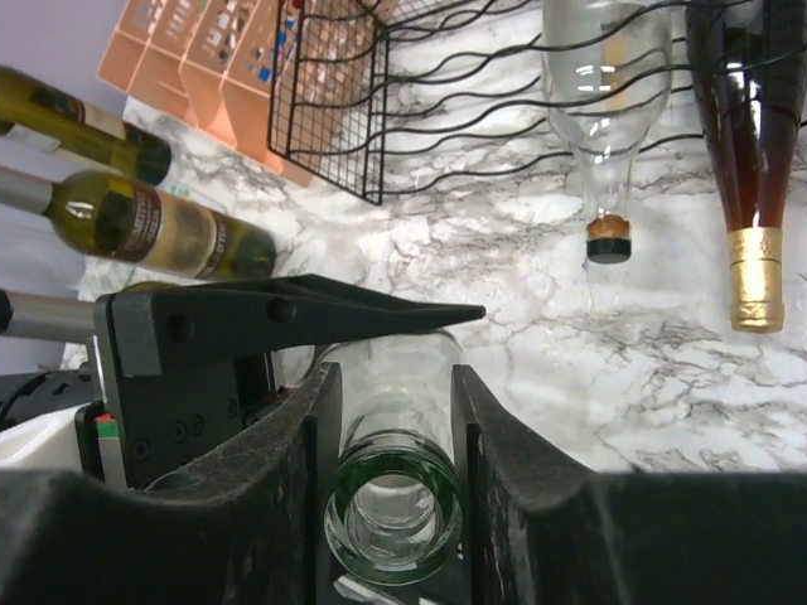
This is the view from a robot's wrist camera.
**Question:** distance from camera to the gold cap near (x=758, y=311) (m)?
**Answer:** ~0.33 meters

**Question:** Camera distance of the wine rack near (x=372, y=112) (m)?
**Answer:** ~0.56 meters

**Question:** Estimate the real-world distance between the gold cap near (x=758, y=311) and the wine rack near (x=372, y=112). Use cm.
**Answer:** ~40 centimeters

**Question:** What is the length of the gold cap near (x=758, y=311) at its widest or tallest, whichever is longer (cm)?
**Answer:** ~6 centimeters

